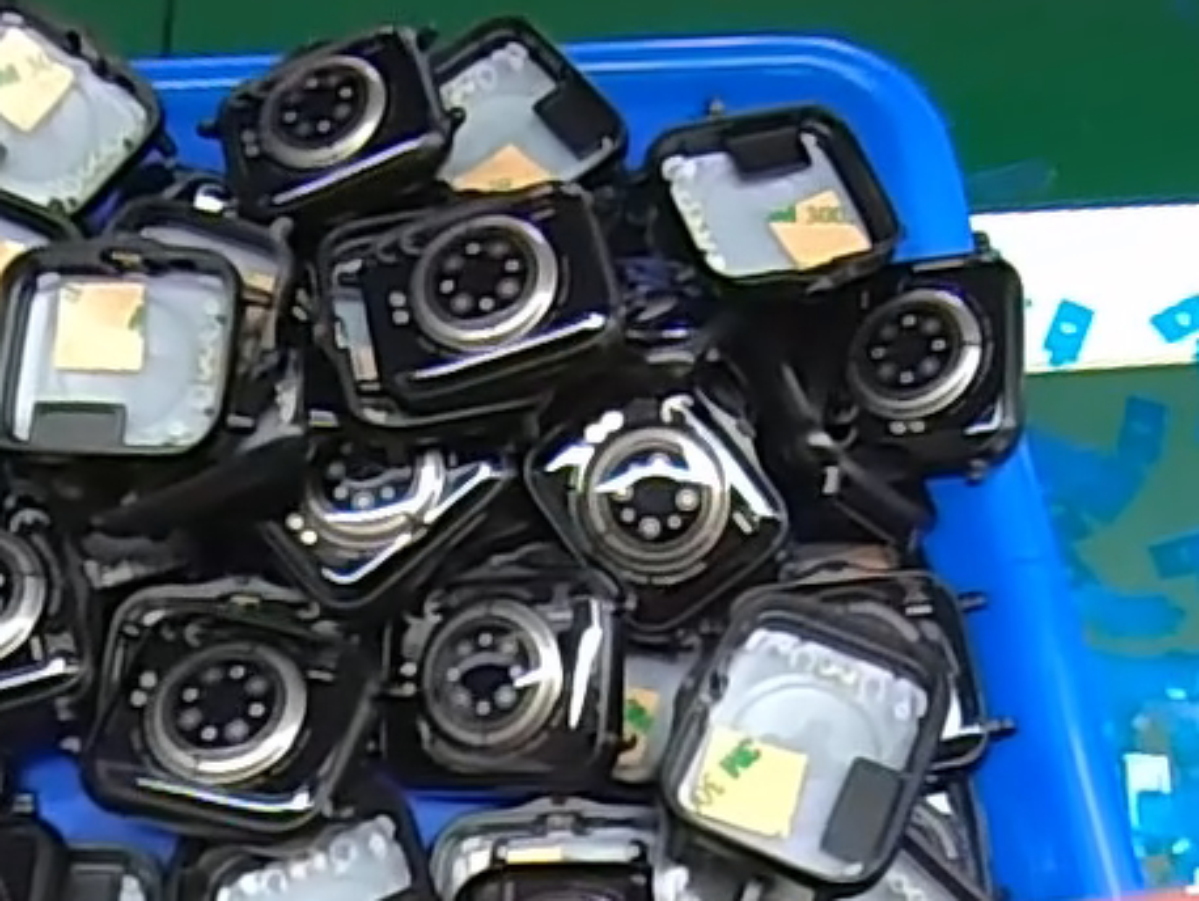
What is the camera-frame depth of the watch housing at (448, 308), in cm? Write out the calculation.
Edge pixels: (317, 339), (618, 279)
Real span across the view ~ 5.3 cm
Span in the image = sqrt((618 - 317)**2 + (339 - 279)**2) = 307 px
Focal length ~ 1490 px
Distance = focal length * real span / span in the image = 1490 * 5.3 / 307 = 25.7 cm
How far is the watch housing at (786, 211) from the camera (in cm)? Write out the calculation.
Edge pixels: (649, 227), (897, 227)
Real span across the view ~ 4.7 cm
Span in the image = 897 - 649 = 248 px
Distance = focal length * real span / span in the image = 1490 * 4.7 / 248 = 28.2 cm
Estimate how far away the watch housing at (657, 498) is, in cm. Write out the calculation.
Edge pixels: (602, 411), (725, 597)
Real span across the view ~ 3.9 cm
Span in the image = sqrt((725 - 602)**2 + (597 - 411)**2) = 223 px
Distance = focal length * real span / span in the image = 1490 * 3.9 / 223 = 26.1 cm
